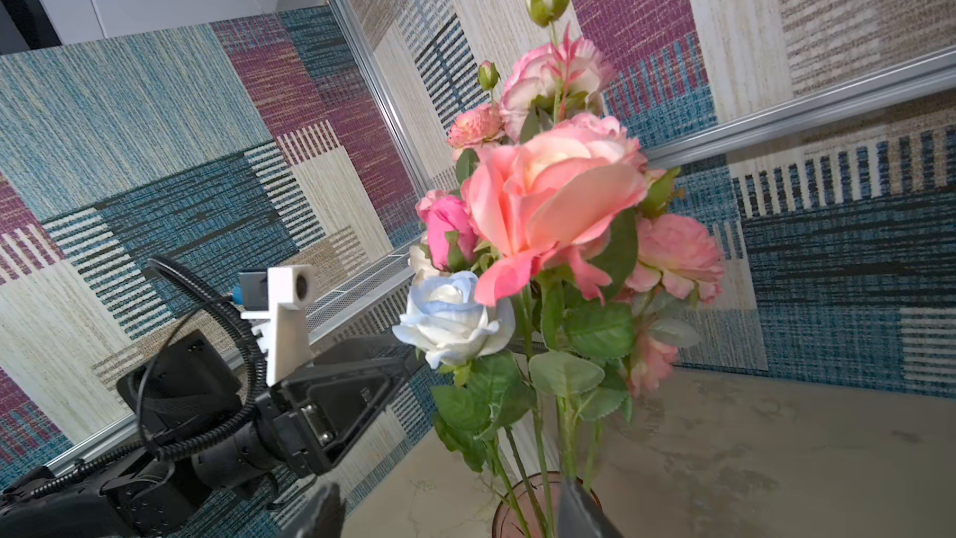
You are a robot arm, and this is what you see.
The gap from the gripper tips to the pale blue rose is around 147 millimetres.
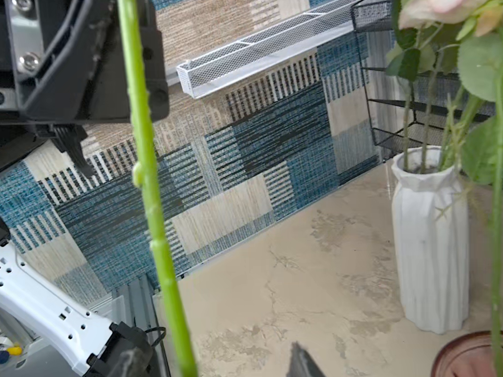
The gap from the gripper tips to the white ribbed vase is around 384 millimetres.
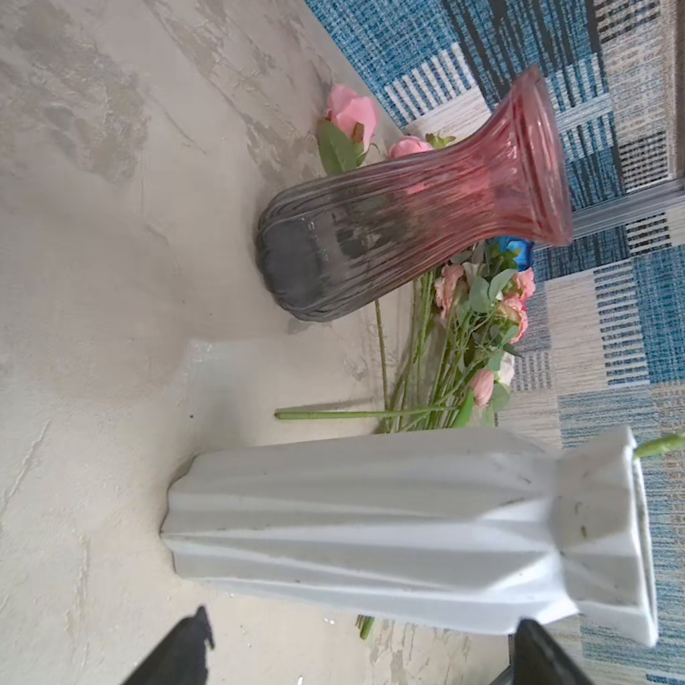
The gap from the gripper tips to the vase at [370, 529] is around 90 millimetres.
